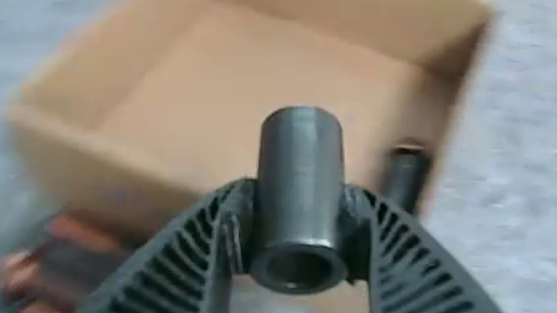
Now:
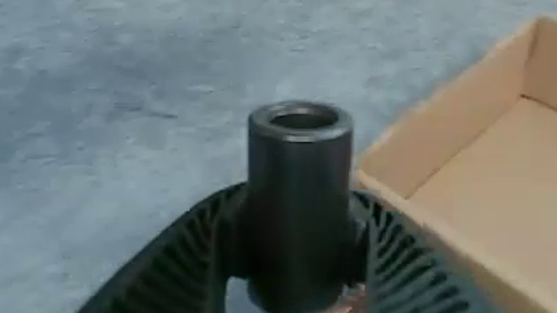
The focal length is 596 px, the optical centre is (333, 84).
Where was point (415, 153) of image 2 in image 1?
[95, 76]
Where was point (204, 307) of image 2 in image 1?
on the gripper
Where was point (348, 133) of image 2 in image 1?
moved
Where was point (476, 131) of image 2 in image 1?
[172, 42]
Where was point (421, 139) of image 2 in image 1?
[98, 62]
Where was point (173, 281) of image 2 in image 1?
on the gripper
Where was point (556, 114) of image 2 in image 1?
[252, 12]
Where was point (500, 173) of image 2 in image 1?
[198, 79]
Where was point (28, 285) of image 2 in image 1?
out of view
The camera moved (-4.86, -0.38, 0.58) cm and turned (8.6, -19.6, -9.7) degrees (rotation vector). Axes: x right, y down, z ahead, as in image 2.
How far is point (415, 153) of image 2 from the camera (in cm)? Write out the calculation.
Match in image 1: (95, 76)
Lens distortion: small
With the camera's turn undone = (95, 76) rotated by (-8.6, 19.6, 9.7) degrees = (306, 143)
Shift in x = 306 - 415 = -109 px
Pixels from centre = 306 - 333 = -27 px
Depth = (focal length * move right - pixels from centre * move ahead) / shift = (596 * (-4.86) - (-27) * 0.58) / (-109) = (-2896.56 - (-15.66)) / (-109) = -2880.9 / (-109) = 26.4 cm
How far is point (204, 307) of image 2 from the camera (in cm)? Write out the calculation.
Match in image 1: it moves with the camera, so can't triangulate
Depth: about 9.1 cm
